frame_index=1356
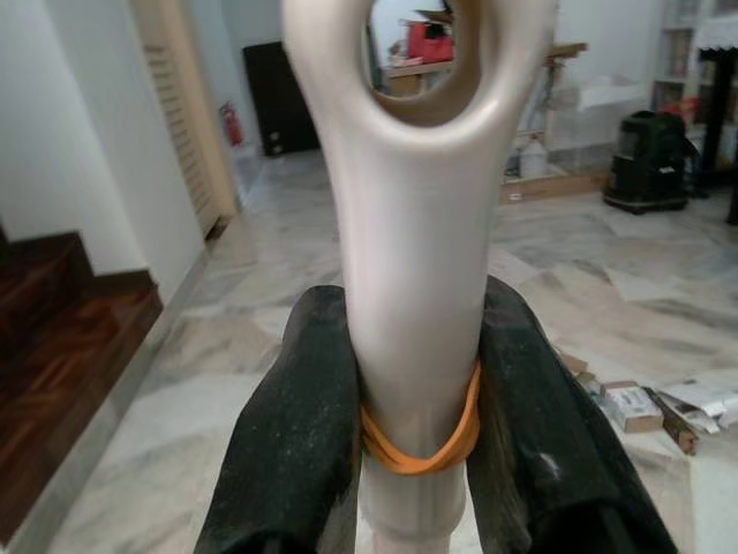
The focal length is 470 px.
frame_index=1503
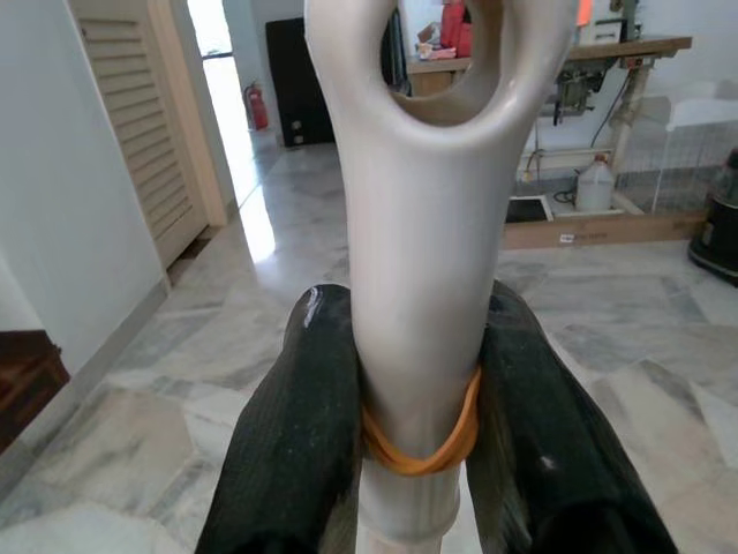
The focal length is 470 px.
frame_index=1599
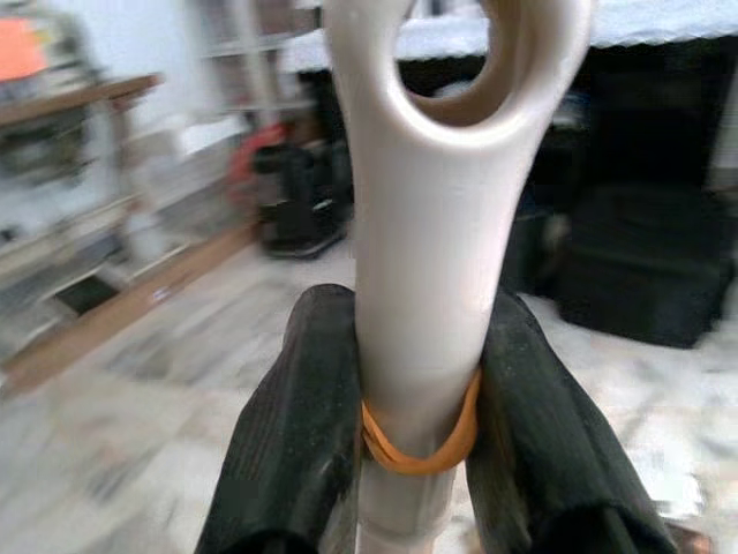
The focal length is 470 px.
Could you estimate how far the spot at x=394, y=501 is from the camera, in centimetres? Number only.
8.7
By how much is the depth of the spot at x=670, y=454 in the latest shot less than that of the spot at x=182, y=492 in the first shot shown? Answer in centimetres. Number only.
13.5
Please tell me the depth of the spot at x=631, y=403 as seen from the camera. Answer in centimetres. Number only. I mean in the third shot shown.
101.9
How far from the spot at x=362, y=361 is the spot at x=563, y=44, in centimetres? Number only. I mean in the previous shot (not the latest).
5.4
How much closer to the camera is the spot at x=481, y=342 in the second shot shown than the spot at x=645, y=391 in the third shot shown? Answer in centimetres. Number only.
96.9
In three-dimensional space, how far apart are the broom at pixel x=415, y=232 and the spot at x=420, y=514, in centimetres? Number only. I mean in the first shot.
5.9
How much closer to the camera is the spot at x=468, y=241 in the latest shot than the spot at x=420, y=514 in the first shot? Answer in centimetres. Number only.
2.8
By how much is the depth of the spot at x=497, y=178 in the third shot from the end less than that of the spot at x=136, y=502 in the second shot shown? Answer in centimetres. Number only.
89.9
